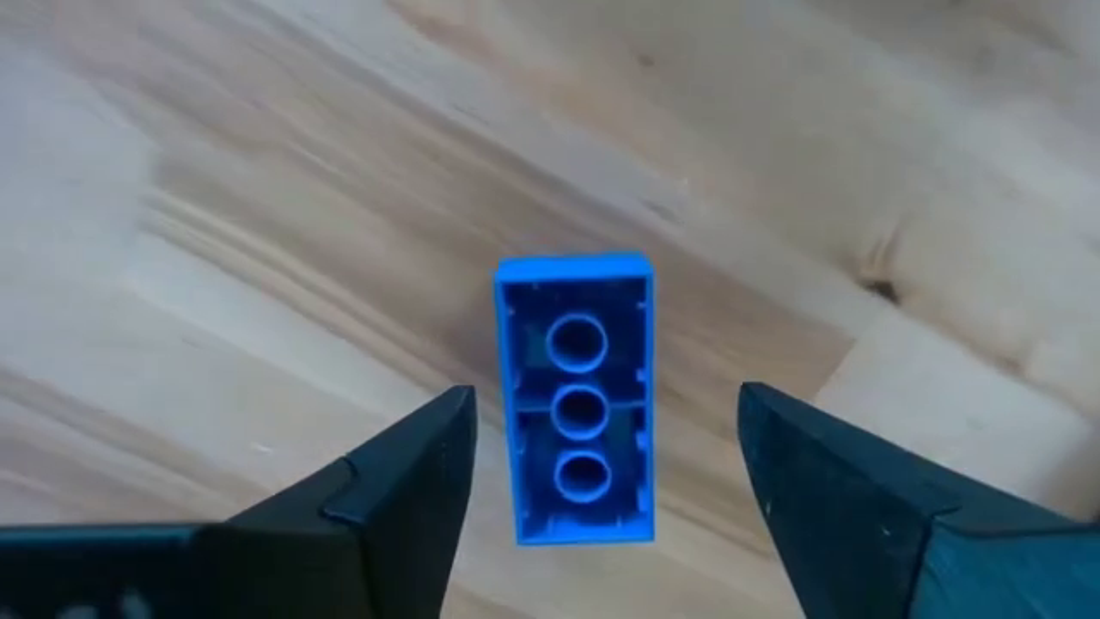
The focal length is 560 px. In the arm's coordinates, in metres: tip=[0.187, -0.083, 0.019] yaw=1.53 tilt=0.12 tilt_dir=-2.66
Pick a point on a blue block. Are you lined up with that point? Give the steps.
Blue block: at (576, 399)
Spot straight below the gripper: (612, 379)
Offset right in the image ≈ -0.008 m
Offset up in the image ≈ -0.005 m
Image right, in the arm's axes = (cos(yaw), sin(yaw)) = (cos(1.53), sin(1.53)) = (0.041, 0.999)
Image up, in the arm's axes = (-sin(yaw), cos(yaw)) = (-0.999, 0.041)
Move = offset right × image right + offset up × image up = -0.008 × (0.041, 0.999) + (-0.005) × (-0.999, 0.041) = (0.005, -0.008) m
Goal = tip + move = (0.187, -0.083) + (0.005, -0.008) = (0.192, -0.091) m
Distance to move = √(0.005² + (-0.008)²) = 0.009 m
Lined up (within 0.02 m)? 0.009 < 0.02, so yes
